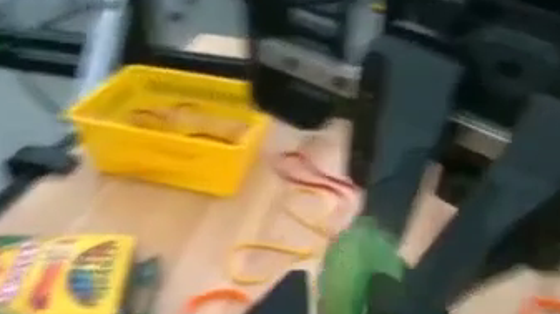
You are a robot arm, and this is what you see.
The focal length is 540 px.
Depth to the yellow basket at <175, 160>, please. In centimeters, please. Approximately 42.9 cm.
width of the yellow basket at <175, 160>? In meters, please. Looks like 0.158 m.
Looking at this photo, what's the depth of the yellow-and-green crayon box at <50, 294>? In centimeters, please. Close to 31.4 cm.
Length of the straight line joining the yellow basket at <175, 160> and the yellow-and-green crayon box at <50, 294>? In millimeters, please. ~152 mm
